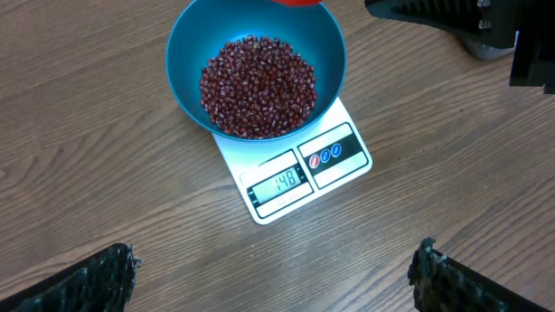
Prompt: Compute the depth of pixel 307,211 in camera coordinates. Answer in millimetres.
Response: I'd say 342 millimetres.

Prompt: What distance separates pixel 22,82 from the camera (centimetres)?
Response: I'd estimate 37.2 centimetres.

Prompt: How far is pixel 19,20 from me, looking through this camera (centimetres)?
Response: Maybe 39.3 centimetres.

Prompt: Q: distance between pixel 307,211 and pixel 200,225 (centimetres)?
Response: Looks like 12.5 centimetres.

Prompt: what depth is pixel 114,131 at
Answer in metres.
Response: Looks like 0.359 metres.

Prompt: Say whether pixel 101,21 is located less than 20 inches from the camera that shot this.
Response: Yes.

